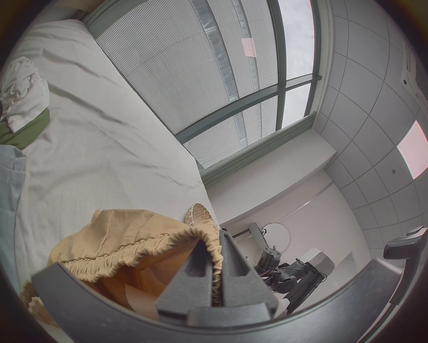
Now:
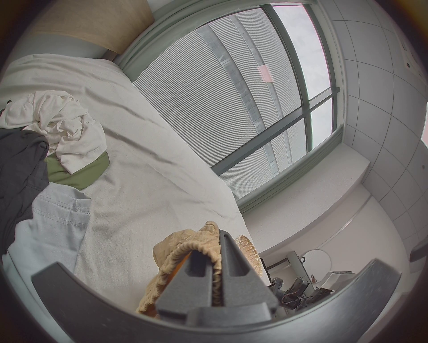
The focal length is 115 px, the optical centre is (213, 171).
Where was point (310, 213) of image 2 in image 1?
[272, 188]
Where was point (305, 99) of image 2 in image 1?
[282, 78]
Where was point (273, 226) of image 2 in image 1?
[236, 198]
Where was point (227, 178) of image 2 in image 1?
[192, 145]
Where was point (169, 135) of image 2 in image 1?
[125, 95]
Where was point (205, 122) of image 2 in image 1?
[171, 85]
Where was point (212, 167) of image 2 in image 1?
[176, 133]
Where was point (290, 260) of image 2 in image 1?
[251, 231]
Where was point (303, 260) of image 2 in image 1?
[264, 231]
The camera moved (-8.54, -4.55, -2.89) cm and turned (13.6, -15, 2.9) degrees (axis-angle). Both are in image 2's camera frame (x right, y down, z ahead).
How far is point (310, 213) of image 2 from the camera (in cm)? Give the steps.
Match in image 1: (272, 188)
Lens distortion: too large to triangulate
Depth by eye: about 145.8 cm
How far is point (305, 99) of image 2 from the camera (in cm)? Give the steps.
Match in image 1: (282, 78)
Lens distortion: too large to triangulate
Depth by eye: about 120.1 cm
